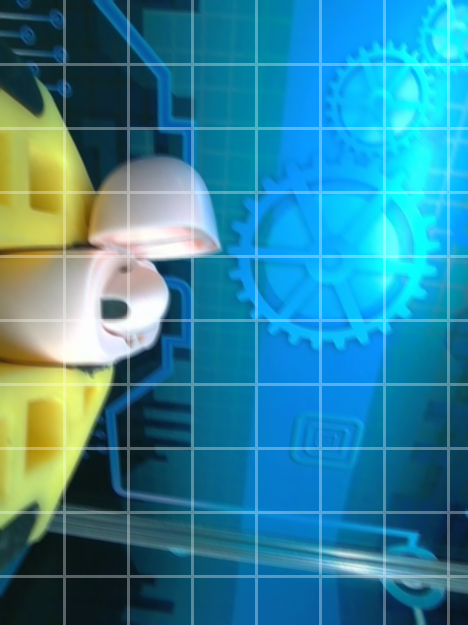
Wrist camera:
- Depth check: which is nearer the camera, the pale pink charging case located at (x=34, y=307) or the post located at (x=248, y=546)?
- Should be the pale pink charging case.
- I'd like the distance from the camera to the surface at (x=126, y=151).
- Its depth is about 0.547 m.
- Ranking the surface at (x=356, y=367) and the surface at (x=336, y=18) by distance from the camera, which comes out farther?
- The surface at (x=356, y=367) is farther.
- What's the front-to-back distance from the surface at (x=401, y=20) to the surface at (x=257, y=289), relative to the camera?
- That's about 0.168 m.
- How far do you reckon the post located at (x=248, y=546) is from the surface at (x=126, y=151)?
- approx 0.758 m
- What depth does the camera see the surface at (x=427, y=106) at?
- Roughly 0.486 m.
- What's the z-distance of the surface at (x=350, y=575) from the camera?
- About 0.816 m.
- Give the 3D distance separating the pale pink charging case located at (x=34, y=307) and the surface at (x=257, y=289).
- Estimated: 0.558 m.
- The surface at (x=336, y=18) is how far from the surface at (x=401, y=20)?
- Roughly 0.071 m in a straight line.
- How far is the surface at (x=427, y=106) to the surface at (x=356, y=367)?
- Around 0.377 m.
